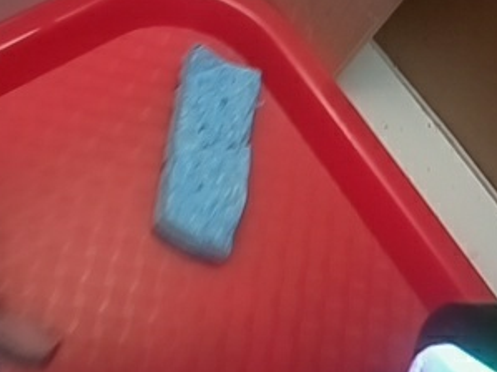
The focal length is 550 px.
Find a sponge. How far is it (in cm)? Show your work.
Position in the image: (201, 200)
Edge pixels: (192, 253), (226, 62)
Span in pixels = √((226 - 192)² + (253 - 62)²) = 194 px
True span ≈ 6.8 cm
Depth = focal length × true span / span in pixels = 550 × 6.8 / 194 = 19.3 cm
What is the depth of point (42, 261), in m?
0.184
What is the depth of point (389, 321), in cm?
19.4
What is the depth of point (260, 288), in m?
0.191
